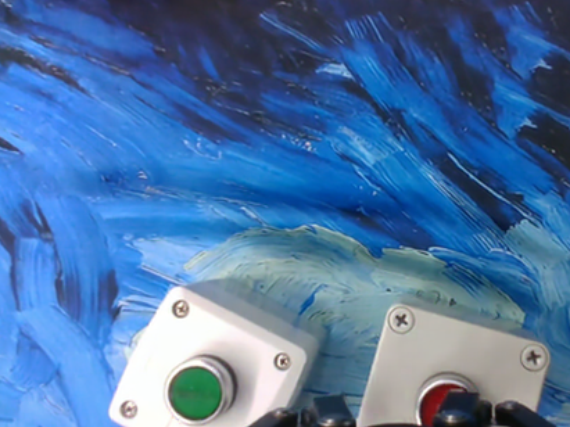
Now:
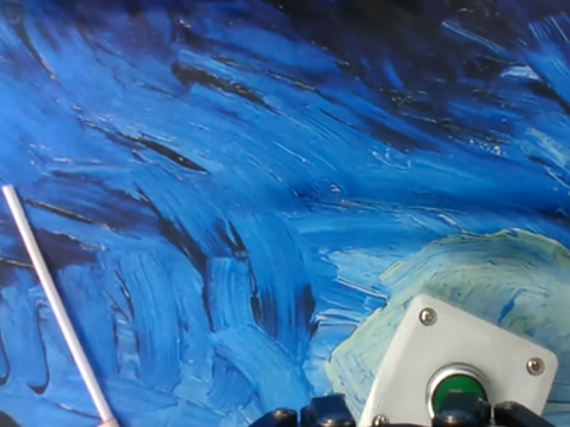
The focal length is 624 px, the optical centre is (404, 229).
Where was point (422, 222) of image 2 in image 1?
[223, 214]
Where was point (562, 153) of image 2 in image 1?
[371, 152]
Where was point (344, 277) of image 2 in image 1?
[149, 265]
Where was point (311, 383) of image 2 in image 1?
[111, 366]
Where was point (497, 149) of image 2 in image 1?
[308, 145]
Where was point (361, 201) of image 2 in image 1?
[169, 189]
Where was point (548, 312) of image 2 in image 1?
[346, 308]
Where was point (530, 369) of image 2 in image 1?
[278, 364]
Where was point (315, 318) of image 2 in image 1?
[117, 303]
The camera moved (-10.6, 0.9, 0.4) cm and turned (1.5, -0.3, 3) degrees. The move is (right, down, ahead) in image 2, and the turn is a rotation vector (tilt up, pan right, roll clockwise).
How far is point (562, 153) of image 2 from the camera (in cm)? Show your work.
Same point in image 1: (371, 152)
Lens distortion: small
Without the rotation = (371, 152) rotated by (-1.5, 0.3, -3) degrees = (371, 170)
Disparity in x = 371 - 562 = -191 px
Pixels from centre = 371 - 404 = -33 px
Depth = (focal length × move right - pixels from centre × move ahead) / disparity = (624 × (-10.6) - (-33) × 0.4) / (-191) = (-6614.4 - (-13.2)) / (-191) = -6601.2 / (-191) = 34.6 cm
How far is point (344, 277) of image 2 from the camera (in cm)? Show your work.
Same point in image 1: (149, 265)
Lens distortion: small
Without the rotation = (149, 265) rotated by (-1.5, 0.3, -3) degrees = (155, 295)
Disparity in x = 155 - 344 = -189 px
Pixels from centre = 155 - 404 = -249 px
Depth = (focal length × move right - pixels from centre × move ahead) / disparity = (624 × (-10.6) - (-249) × 0.4) / (-189) = (-6614.4 - (-99.6)) / (-189) = -6514.8 / (-189) = 34.5 cm
